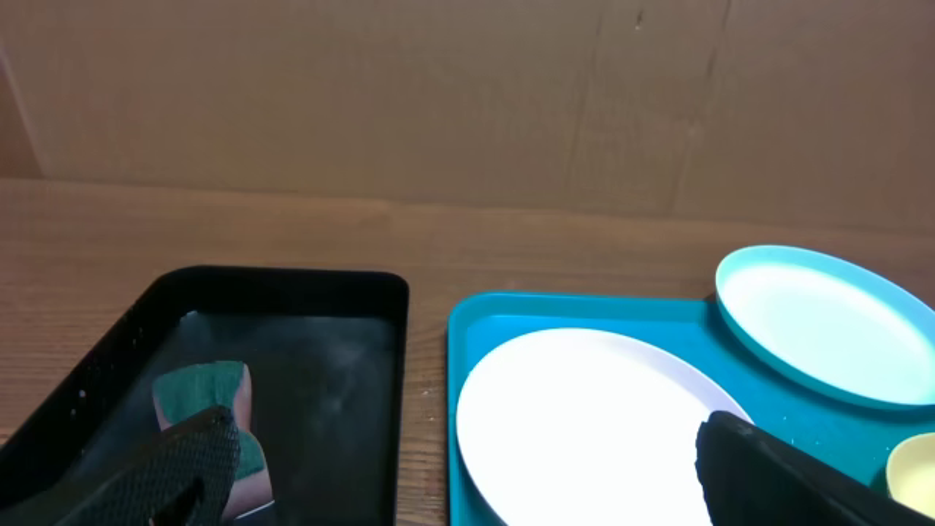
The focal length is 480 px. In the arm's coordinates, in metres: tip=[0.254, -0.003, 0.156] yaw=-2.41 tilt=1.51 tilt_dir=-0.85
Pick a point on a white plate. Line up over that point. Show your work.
White plate: pixel (586, 406)
Going straight down, the gripper lands: below the image
Offset right in the image ~ 0.095 m
Offset up in the image ~ 0.164 m
Image right, in the arm's axes = (cos(yaw), sin(yaw)) = (cos(-2.41), sin(-2.41)) = (-0.744, -0.668)
Image up, in the arm's axes = (-sin(yaw), cos(yaw)) = (0.668, -0.744)
Move = offset right * image right + offset up * image up = 0.095 * (-0.744, -0.668) + 0.164 * (0.668, -0.744) = (0.039, -0.185) m
Target = tip + move = (0.254, -0.003) + (0.039, -0.185) = (0.293, -0.188) m
Distance to move = sqrt(0.039**2 + (-0.185)**2) = 0.189 m
Lined up before the move (within 0.02 m)? 0.189 >= 0.02, so no
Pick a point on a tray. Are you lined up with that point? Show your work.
Tray: pixel (845, 433)
Going straight down, the gripper lands: below the image
Offset right in the image ~ 0.273 m
Offset up in the image ~ 0.155 m
Image right, in the arm's axes = (cos(yaw), sin(yaw)) = (cos(-2.41), sin(-2.41)) = (-0.744, -0.668)
Image up, in the arm's axes = (-sin(yaw), cos(yaw)) = (0.668, -0.744)
Move = offset right * image right + offset up * image up = 0.273 * (-0.744, -0.668) + 0.155 * (0.668, -0.744) = (-0.100, -0.298) m
Target = tip + move = (0.254, -0.003) + (-0.100, -0.298) = (0.154, -0.301) m
Distance to move = sqrt((-0.100)**2 + (-0.298)**2) = 0.314 m
Lined up (within 0.02 m)? 0.314 >= 0.02, so no
